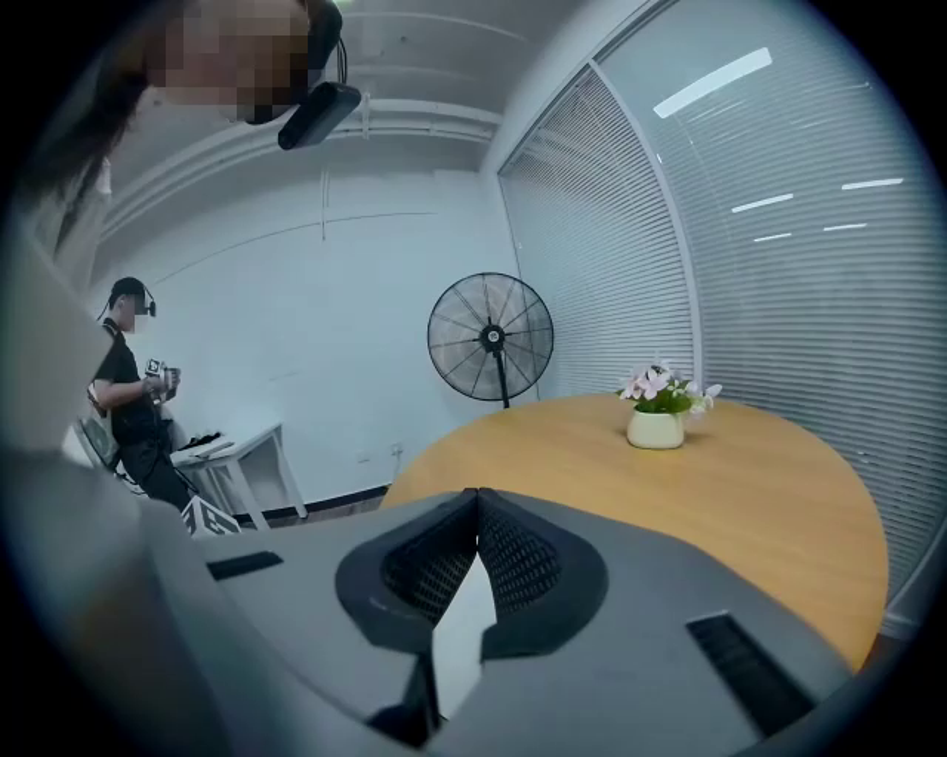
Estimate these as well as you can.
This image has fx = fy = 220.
the fan @ <489, 327> width (real) ... 0.8 m
the fan @ <489, 327> depth value ... 1.3 m
